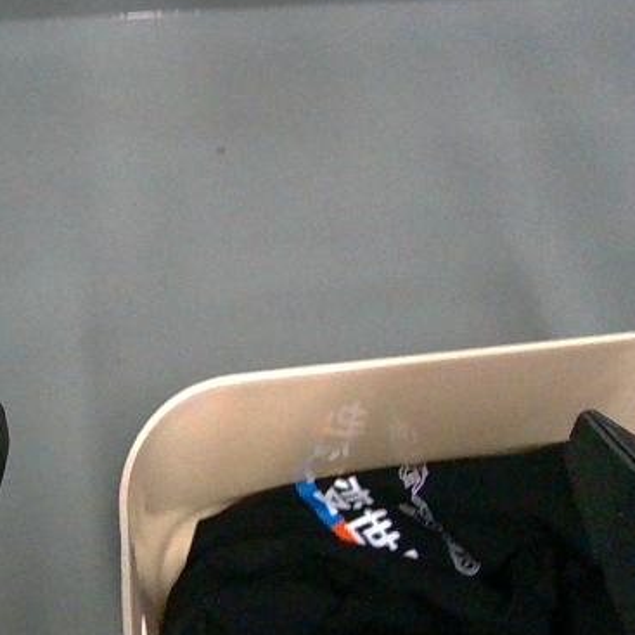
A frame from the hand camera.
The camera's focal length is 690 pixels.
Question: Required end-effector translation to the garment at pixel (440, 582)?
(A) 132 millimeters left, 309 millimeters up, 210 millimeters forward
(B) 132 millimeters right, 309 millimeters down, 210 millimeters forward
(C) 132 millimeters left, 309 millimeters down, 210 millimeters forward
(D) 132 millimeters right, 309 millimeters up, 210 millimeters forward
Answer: (B)

